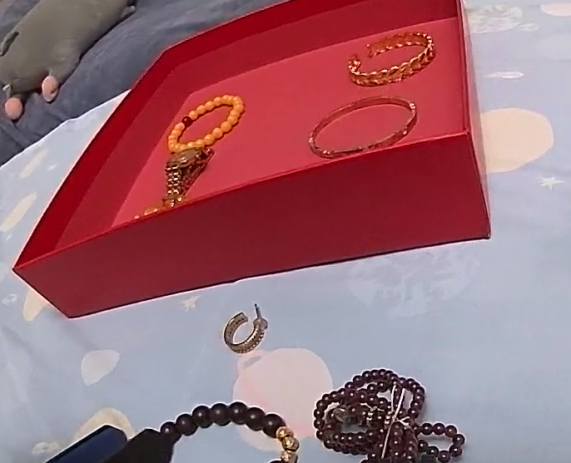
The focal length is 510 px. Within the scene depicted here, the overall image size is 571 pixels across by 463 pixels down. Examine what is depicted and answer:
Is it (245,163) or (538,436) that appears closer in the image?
(538,436)

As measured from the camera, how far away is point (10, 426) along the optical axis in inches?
9.77

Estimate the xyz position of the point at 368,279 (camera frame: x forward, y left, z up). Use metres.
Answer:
(0.198, -0.032, -0.019)

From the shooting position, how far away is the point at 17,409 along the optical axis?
25.5 centimetres

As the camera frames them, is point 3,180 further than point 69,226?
Yes

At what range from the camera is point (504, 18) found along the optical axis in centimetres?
32.8

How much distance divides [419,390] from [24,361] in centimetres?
24.5

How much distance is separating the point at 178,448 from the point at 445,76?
243mm

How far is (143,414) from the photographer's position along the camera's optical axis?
0.672 feet

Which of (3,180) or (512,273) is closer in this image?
(512,273)

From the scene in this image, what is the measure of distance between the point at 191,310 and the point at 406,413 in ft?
0.39

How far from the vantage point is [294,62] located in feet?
1.29

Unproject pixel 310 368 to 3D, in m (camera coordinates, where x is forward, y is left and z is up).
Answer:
(0.181, -0.008, -0.049)

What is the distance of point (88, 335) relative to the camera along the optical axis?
0.868 feet

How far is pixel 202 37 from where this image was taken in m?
0.40

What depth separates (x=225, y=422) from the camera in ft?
0.59
